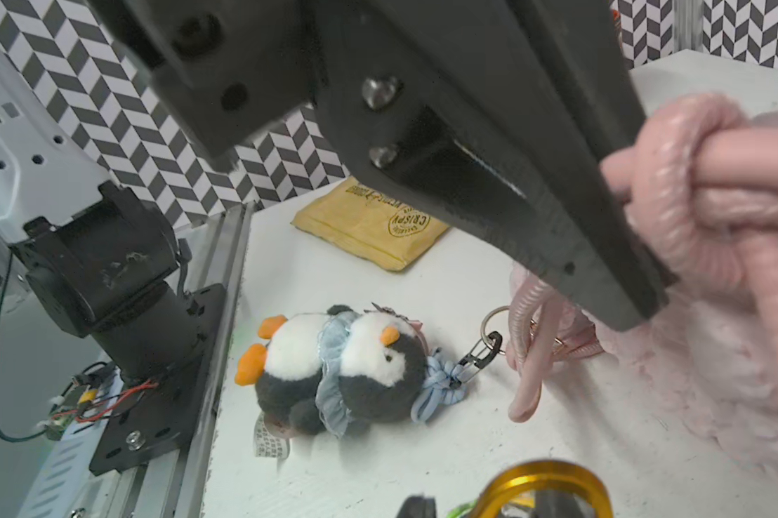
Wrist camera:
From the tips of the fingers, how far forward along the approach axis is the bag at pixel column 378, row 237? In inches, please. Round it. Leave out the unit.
13
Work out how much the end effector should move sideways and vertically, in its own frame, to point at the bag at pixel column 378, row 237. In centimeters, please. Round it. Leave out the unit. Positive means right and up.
(-6, -11)
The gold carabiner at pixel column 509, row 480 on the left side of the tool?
Nope.
